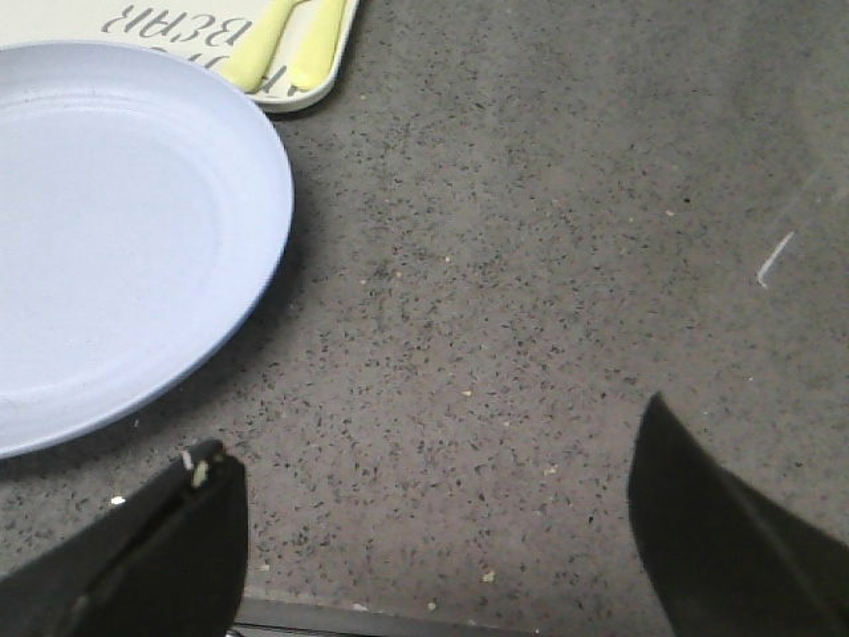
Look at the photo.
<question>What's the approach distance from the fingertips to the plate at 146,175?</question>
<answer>0.230 m</answer>
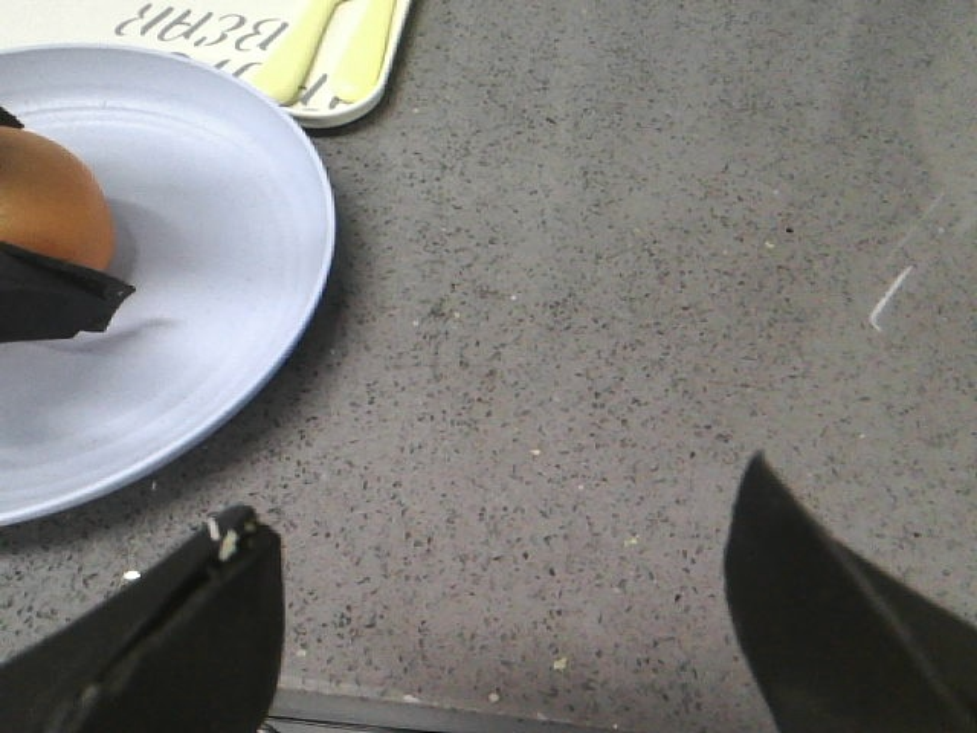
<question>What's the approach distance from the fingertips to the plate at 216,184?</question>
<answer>0.237 m</answer>
